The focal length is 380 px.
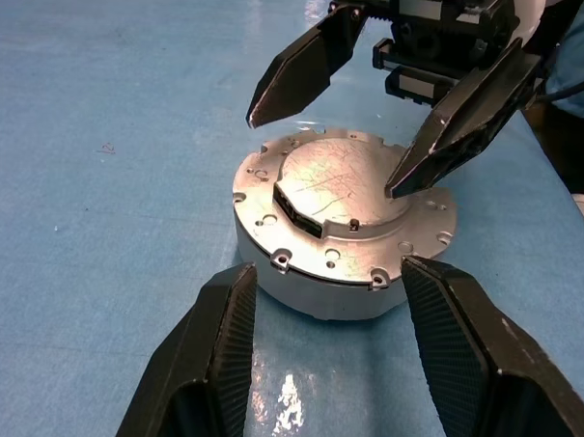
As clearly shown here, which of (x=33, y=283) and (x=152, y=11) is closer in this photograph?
(x=33, y=283)

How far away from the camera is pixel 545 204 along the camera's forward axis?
0.210 m

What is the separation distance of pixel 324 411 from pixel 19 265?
14.1 cm

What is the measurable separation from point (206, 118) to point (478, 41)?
6.72 inches

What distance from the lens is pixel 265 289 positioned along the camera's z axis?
5.88 inches

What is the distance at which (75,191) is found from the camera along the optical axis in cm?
19.5

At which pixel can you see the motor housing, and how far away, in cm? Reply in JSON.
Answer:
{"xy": [342, 228], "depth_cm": 13.6}

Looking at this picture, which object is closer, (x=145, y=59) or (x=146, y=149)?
(x=146, y=149)

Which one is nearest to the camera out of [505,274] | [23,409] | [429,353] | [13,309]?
[429,353]

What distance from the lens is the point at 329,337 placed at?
14.8 centimetres

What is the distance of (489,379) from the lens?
0.061 m

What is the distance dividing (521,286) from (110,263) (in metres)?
0.184

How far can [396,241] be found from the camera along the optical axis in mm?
140

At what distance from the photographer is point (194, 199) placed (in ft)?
0.650

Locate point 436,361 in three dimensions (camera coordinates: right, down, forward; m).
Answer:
(0.031, 0.031, 0.080)

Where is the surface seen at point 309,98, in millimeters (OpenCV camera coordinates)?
(8, -52, 165)

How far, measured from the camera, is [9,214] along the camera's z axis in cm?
18.2

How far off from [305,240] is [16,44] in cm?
33.2
